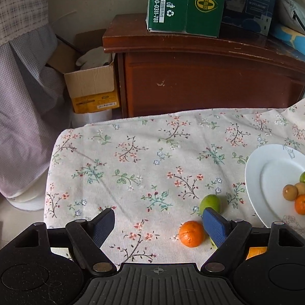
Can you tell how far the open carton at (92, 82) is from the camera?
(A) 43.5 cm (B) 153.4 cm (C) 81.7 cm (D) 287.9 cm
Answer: A
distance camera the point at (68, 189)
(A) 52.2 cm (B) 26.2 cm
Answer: B
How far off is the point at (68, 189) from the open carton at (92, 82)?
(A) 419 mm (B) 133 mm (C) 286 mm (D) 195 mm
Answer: C
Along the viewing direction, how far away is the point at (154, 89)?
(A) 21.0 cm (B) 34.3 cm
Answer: B
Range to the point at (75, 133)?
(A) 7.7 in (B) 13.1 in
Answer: B
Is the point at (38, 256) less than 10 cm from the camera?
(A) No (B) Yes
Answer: B
